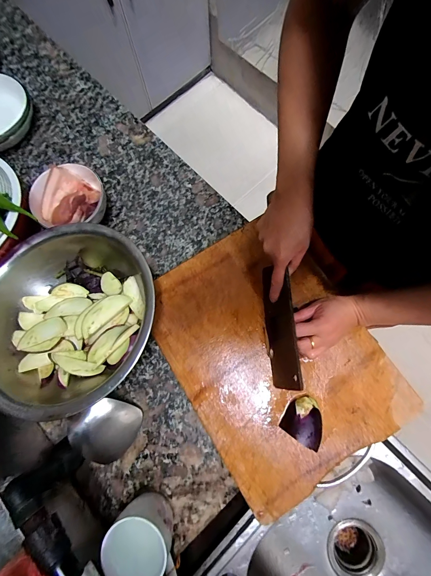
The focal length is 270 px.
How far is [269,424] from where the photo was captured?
406 millimetres

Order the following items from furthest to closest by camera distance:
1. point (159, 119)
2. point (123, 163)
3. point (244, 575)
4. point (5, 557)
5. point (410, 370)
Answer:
point (159, 119)
point (410, 370)
point (123, 163)
point (244, 575)
point (5, 557)

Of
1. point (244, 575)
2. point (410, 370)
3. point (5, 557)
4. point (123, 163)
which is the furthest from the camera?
point (410, 370)

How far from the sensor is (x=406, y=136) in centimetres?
20.3

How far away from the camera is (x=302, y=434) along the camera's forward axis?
0.384 m

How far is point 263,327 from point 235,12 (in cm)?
149.0

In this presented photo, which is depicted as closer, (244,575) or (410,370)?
(244,575)

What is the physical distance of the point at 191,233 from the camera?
1.664 ft

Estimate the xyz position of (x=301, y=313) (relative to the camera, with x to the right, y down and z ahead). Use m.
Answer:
(0.130, 0.039, 0.414)

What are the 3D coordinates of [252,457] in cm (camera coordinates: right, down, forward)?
(5.3, 24.6, 39.7)

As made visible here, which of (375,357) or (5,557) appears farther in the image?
(375,357)

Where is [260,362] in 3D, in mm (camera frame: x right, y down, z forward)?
(72, 117, 431)

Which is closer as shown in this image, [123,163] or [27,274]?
[27,274]

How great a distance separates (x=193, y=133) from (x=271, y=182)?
74.5 cm

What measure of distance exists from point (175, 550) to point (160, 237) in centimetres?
48.3

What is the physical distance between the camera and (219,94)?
5.081ft

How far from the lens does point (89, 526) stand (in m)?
0.368

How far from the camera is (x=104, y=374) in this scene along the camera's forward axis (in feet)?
1.373

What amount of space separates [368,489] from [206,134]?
187.5cm

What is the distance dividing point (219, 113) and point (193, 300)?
63.75 inches

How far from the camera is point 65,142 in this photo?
56.1cm

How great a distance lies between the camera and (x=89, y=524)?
370 mm

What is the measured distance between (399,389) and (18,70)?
0.971m
